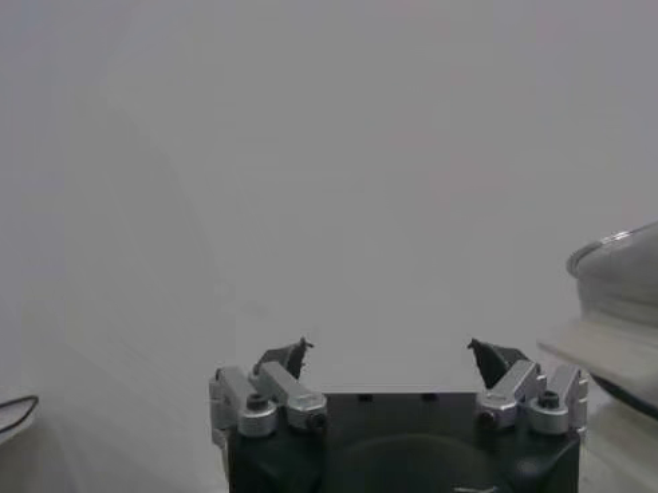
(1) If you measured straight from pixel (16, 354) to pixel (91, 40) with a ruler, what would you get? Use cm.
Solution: Around 36.7 centimetres.
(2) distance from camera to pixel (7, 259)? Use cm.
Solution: About 52.7 centimetres from the camera.
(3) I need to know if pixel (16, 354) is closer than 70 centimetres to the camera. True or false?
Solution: True
